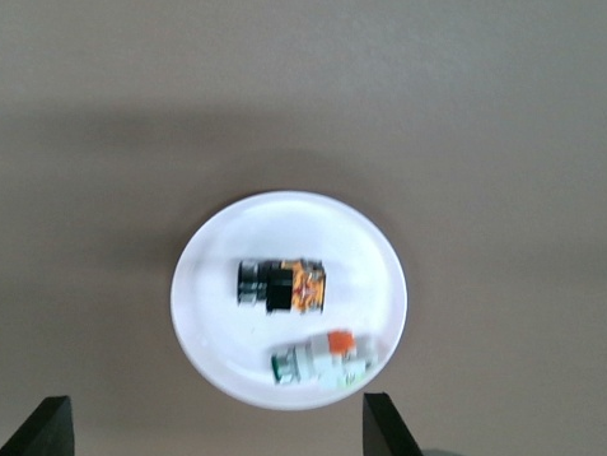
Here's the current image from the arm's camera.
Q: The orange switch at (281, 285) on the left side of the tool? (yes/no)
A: No
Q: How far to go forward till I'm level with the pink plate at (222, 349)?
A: 24.5 centimeters
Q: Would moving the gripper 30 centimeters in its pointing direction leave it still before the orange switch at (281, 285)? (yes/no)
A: No
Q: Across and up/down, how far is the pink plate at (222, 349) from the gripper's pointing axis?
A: Left by 1.0 centimeters; down by 7.5 centimeters
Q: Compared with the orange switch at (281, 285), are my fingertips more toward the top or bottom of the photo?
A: Bottom
